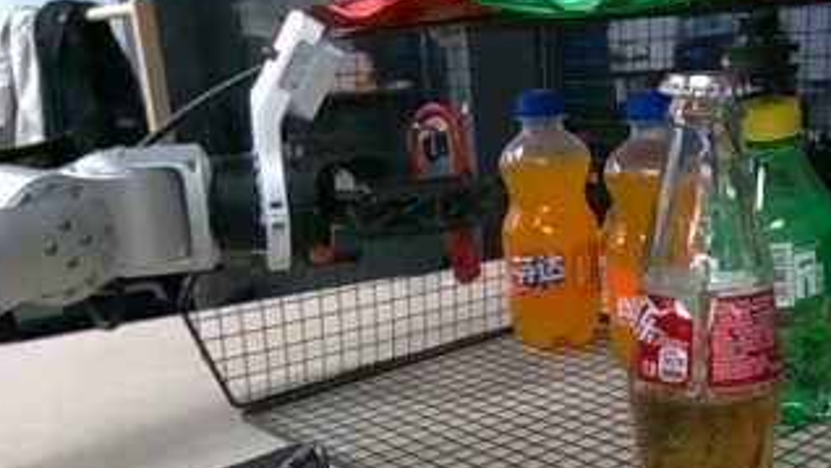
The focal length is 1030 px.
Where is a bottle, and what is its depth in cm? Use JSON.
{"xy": [706, 383], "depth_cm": 34.9}
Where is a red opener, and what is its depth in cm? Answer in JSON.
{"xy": [432, 118], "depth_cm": 60.0}
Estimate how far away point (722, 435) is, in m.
0.352
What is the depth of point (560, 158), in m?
0.628
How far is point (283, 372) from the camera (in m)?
0.644
